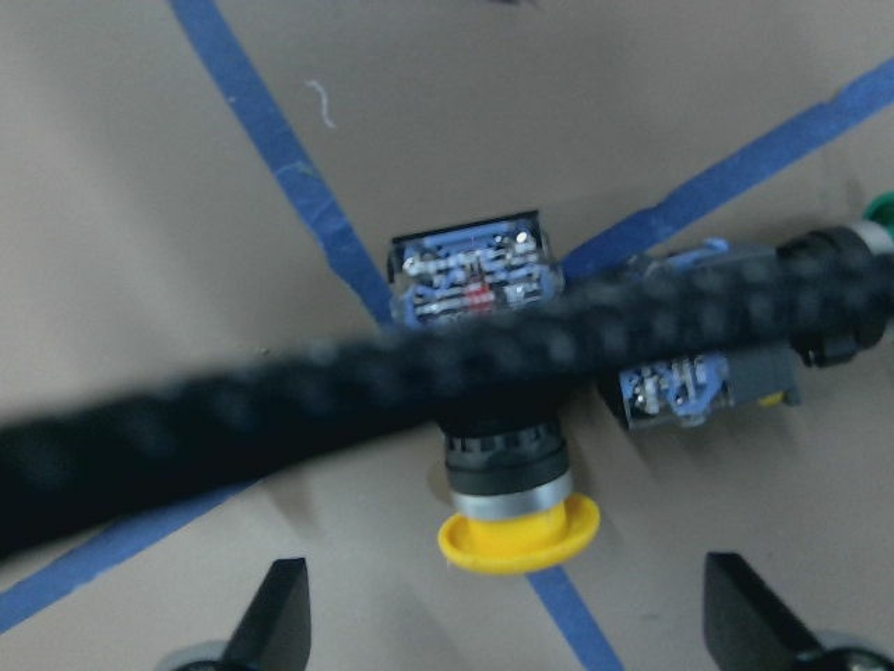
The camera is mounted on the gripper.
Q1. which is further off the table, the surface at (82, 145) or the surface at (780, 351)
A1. The surface at (780, 351)

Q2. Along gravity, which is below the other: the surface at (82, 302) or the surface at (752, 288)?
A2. The surface at (82, 302)

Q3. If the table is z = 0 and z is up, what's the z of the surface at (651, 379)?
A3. Roughly 2.8 centimeters

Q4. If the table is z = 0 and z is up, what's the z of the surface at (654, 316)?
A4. Roughly 2.7 centimeters

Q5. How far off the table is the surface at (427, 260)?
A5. Roughly 2.7 centimeters

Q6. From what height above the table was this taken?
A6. Roughly 16.8 centimeters

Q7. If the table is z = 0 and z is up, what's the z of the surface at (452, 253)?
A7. Roughly 2.7 centimeters

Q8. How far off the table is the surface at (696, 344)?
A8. Roughly 2.9 centimeters

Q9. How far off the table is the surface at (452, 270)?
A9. Roughly 2.8 centimeters

